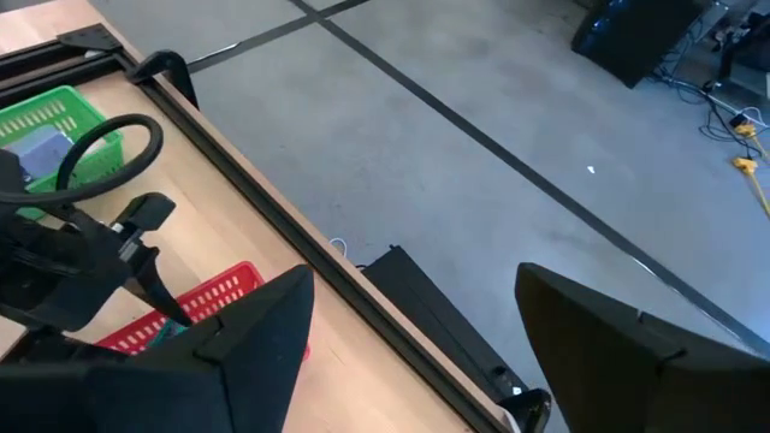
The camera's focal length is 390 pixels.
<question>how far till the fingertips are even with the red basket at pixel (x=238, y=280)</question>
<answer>24.4 cm</answer>
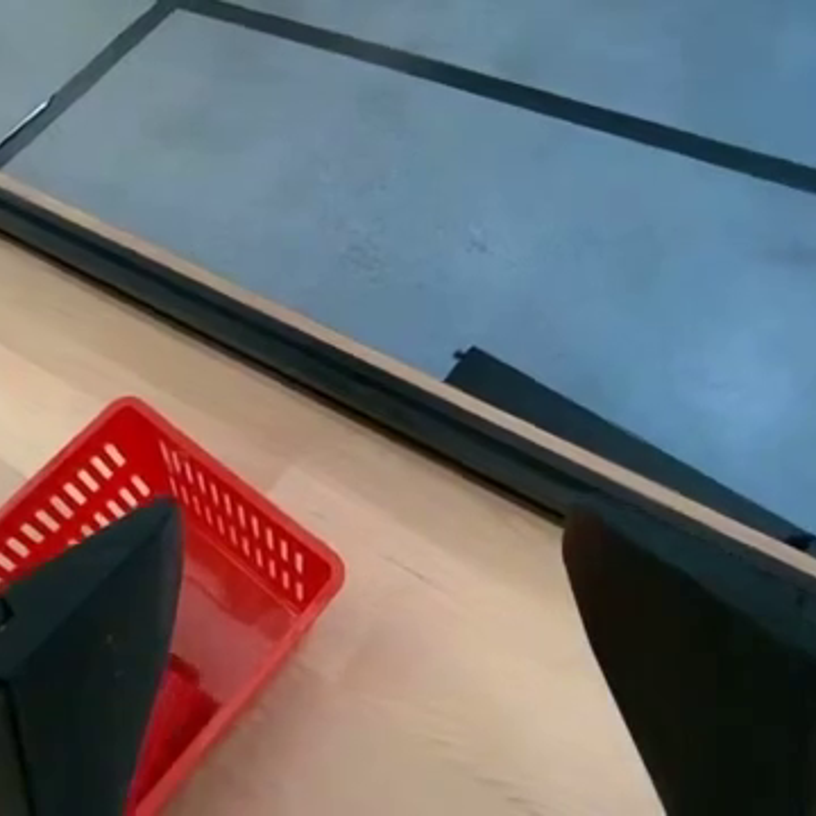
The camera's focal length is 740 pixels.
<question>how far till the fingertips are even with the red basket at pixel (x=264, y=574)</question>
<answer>15.4 cm</answer>
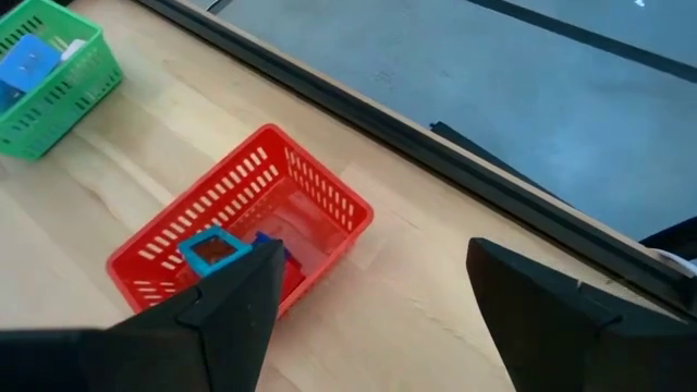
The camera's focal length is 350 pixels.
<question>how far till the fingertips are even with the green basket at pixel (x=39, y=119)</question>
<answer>23.3 cm</answer>
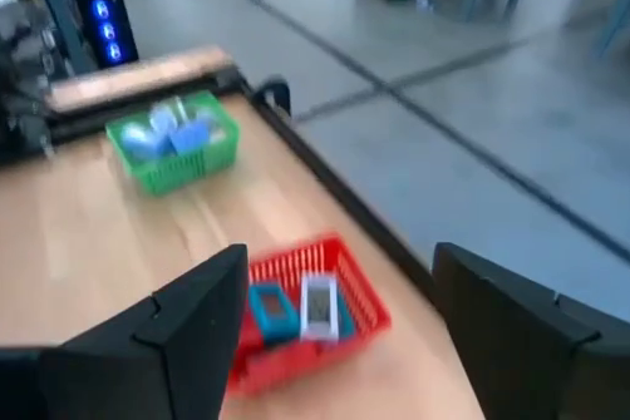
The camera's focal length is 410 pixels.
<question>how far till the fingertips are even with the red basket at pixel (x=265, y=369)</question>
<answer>17.0 cm</answer>
